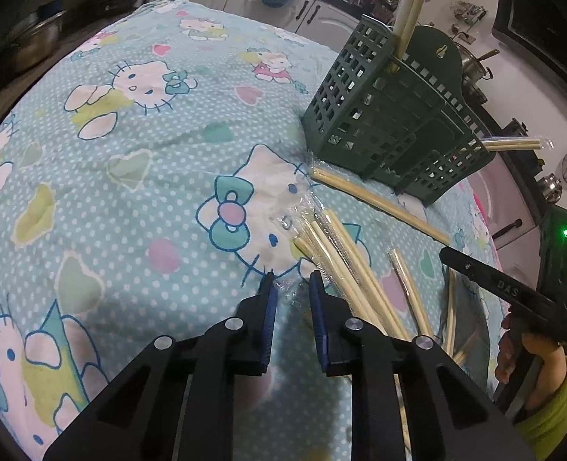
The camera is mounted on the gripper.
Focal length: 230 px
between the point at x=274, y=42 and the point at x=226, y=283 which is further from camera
the point at x=274, y=42
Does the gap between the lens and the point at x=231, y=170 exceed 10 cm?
yep
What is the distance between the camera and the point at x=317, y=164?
17.5 cm
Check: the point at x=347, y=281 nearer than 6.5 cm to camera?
nope
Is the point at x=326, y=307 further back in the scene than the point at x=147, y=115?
nope
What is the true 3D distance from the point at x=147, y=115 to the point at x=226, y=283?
13.1 cm
